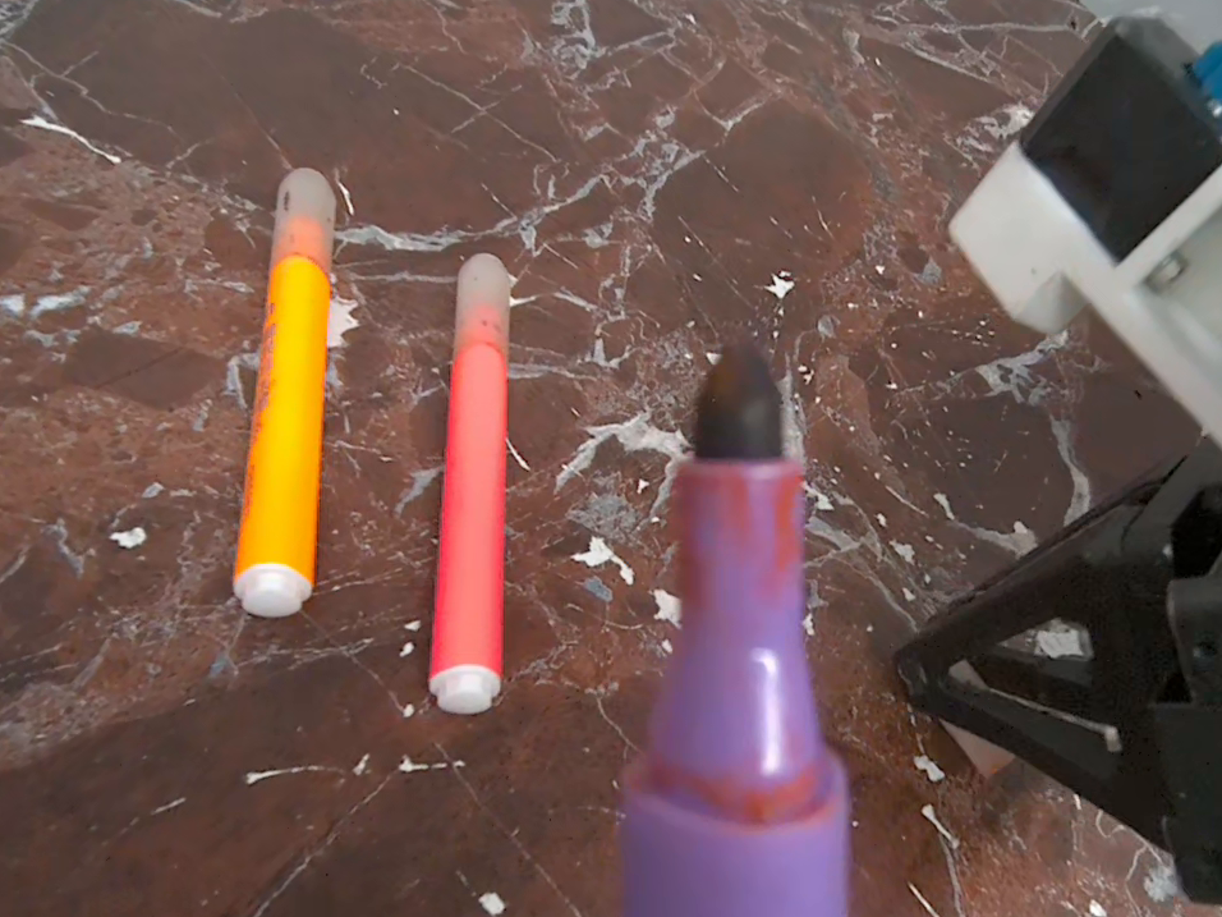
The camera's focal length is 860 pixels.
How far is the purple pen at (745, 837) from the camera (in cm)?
5.3
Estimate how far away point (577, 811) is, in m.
0.199
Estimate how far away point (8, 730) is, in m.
0.169
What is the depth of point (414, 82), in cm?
31.3
